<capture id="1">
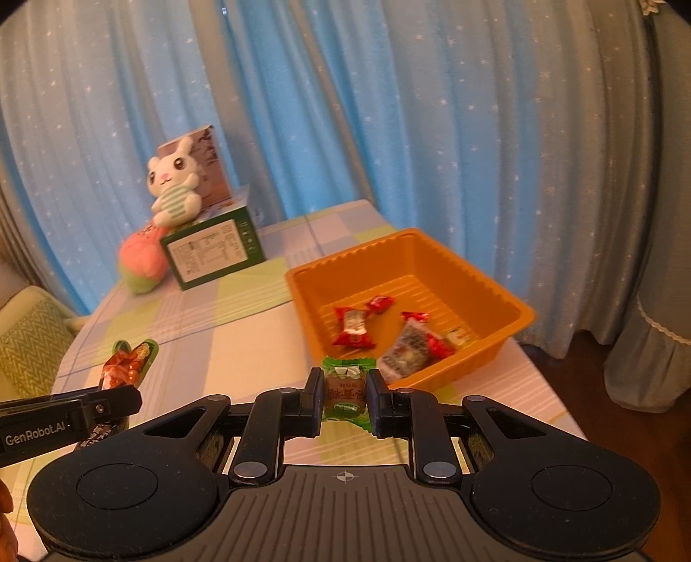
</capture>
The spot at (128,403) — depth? 15.6 cm
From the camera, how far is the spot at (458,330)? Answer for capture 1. 36.6 cm
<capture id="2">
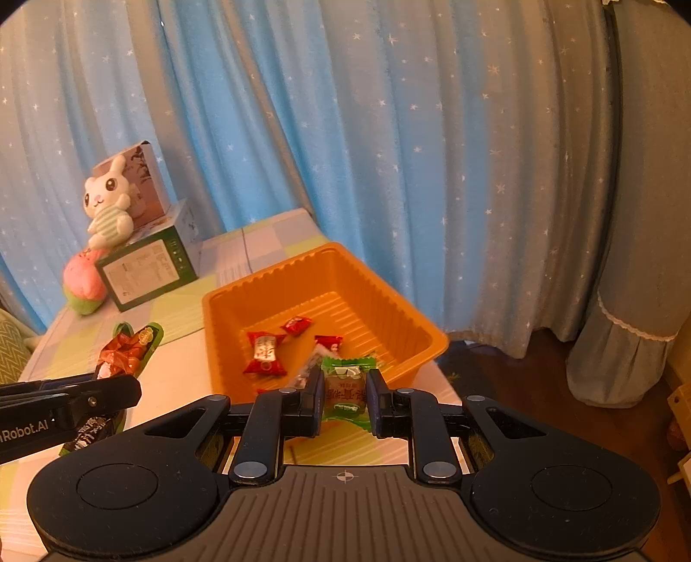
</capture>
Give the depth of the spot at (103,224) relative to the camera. 51.7 cm
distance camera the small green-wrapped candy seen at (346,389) 13.2 cm
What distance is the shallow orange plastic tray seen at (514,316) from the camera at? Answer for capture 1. 30.0 cm
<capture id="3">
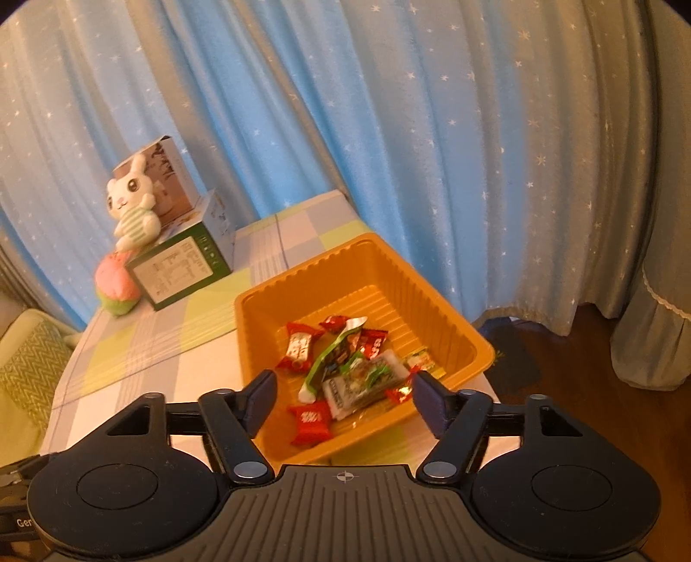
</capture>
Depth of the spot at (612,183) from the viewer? 73.5 cm
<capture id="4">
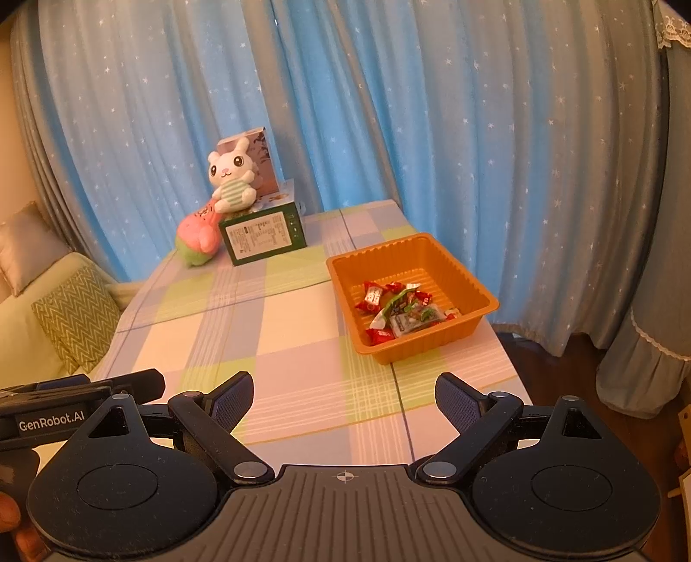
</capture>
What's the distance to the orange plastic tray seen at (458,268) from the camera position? 51.7 cm
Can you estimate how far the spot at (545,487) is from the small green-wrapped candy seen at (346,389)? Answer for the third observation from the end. 9.4 cm
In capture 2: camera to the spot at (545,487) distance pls 4.5 cm
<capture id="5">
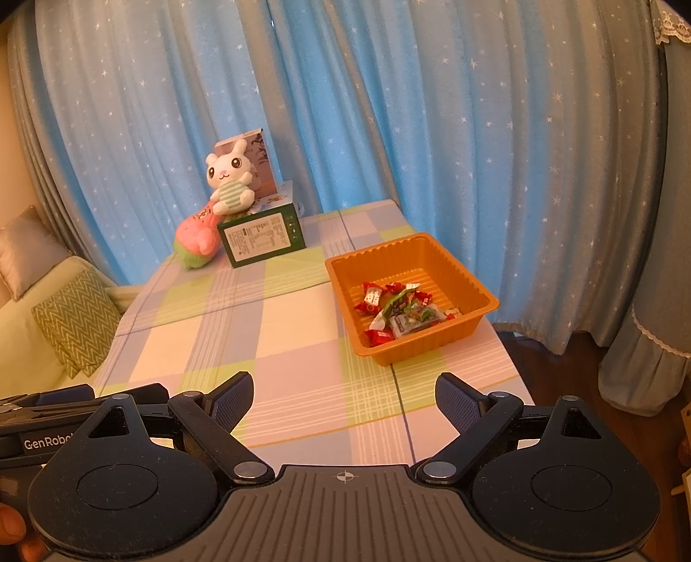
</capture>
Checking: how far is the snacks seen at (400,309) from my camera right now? 52.7 cm
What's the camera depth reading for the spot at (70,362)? 107.3 cm
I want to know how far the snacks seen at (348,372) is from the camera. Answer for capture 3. 32.0 cm
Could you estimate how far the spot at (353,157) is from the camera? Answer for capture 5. 100.9 cm
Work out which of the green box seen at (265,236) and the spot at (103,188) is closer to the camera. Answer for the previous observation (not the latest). The green box seen at (265,236)
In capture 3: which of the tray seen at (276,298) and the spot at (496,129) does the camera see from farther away The spot at (496,129)
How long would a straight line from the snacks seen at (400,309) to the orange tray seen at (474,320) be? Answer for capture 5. 14.0 cm
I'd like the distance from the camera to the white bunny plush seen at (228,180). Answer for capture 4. 73.9 cm
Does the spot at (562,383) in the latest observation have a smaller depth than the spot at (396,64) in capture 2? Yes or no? No
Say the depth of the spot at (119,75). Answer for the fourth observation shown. 81.3 cm
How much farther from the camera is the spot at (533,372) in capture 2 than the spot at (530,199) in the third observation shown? 29.4 cm
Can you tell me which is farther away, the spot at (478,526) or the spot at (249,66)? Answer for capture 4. The spot at (249,66)
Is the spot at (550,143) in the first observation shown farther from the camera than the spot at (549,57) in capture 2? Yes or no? Yes
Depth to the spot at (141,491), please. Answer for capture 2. 4.4 cm
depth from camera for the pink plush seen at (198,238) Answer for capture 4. 81.7 cm
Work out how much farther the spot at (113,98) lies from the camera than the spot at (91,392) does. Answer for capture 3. 13.2 cm
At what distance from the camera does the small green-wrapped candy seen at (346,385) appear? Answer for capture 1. 13.3 cm
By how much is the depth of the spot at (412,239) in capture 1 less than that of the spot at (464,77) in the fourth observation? 25.3 cm
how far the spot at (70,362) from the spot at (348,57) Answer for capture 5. 163.1 cm
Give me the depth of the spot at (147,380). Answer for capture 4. 16.3 cm
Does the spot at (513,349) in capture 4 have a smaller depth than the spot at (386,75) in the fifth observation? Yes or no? No
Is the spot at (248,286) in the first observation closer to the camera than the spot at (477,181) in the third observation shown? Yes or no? Yes
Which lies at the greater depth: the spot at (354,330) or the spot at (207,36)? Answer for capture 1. The spot at (207,36)
